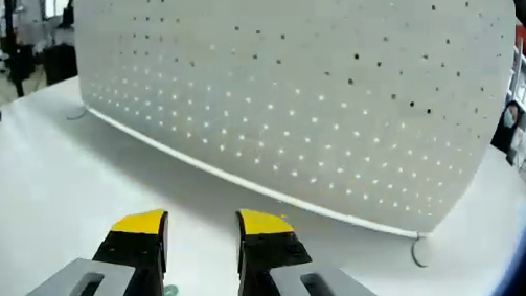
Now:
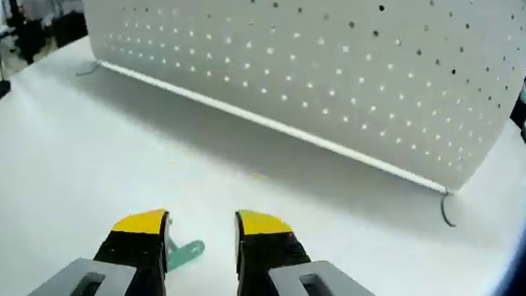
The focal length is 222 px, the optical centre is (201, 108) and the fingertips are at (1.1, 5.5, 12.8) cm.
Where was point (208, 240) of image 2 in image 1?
[180, 286]
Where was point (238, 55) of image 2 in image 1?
[216, 121]
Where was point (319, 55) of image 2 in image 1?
[291, 125]
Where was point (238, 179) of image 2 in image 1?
[210, 231]
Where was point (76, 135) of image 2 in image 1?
[63, 179]
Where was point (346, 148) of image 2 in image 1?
[316, 204]
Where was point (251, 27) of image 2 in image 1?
[229, 97]
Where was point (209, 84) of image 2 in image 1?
[188, 143]
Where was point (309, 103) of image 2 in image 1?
[279, 166]
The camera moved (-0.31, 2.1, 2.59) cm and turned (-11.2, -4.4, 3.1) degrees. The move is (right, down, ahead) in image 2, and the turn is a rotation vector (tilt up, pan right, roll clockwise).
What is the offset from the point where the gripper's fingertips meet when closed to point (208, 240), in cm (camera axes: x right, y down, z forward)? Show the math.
Match in image 1: (180, 286)
Lens distortion: too large to triangulate
Depth ~ 16.5 cm
Right of the camera ~ 0.6 cm
Down from the camera ~ 11.2 cm
From the fingertips = (right, down, depth) - fingertips = (0.6, 11.2, 16.5) - (1.1, 5.5, 12.8) = (-0.5, 5.7, 3.7) cm
Between the fingers? no
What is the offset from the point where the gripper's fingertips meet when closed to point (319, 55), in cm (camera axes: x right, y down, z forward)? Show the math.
Match in image 1: (291, 125)
Lens distortion: too large to triangulate
Depth ~ 19.5 cm
Right of the camera ~ 11.8 cm
Down from the camera ~ -5.3 cm
From the fingertips = (right, down, depth) - fingertips = (11.8, -5.3, 19.5) - (1.1, 5.5, 12.8) = (10.7, -10.8, 6.7) cm
Between the fingers? no
